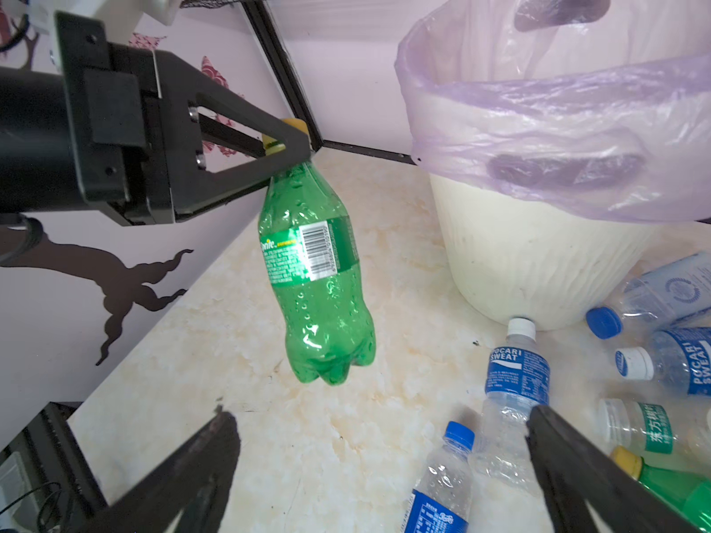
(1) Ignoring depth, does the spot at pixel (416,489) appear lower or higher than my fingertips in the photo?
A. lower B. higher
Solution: A
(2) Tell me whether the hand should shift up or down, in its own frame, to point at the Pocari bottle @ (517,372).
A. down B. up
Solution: A
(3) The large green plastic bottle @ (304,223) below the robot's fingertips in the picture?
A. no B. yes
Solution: A
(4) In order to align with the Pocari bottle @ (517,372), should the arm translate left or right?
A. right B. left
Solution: A
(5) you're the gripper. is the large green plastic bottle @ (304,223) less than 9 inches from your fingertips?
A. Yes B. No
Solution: A
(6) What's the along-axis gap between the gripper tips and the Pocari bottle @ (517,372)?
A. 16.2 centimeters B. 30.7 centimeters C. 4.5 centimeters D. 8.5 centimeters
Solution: A
